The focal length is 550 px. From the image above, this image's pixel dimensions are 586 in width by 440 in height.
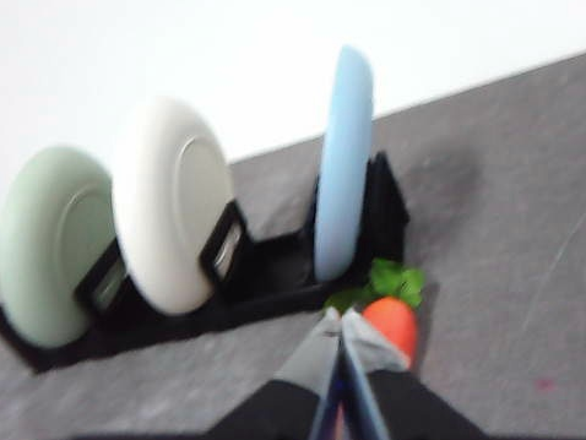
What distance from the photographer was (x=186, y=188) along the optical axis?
465 millimetres

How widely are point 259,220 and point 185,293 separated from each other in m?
0.212

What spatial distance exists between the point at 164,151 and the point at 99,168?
15.0 cm

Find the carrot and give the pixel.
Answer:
[390,325]

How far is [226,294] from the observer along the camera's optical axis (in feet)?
1.680

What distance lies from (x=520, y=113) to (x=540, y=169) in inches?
5.21

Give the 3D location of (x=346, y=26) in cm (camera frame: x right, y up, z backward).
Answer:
(7.2, 26.0, -74.0)

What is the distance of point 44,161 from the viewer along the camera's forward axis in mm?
489

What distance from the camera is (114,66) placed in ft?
2.778

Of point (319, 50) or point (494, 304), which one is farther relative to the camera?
point (319, 50)

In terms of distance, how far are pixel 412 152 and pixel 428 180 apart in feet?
0.261

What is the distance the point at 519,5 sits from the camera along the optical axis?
67.5 centimetres

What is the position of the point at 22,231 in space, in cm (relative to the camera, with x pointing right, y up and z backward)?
(-21.4, -0.9, -46.3)

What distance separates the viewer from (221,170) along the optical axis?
53.8cm

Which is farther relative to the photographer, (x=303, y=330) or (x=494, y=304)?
(x=303, y=330)

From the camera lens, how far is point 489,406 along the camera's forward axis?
12.90 inches

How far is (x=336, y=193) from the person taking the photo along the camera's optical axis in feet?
1.266

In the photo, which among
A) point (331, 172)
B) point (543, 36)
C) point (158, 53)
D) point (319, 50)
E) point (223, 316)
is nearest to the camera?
point (331, 172)
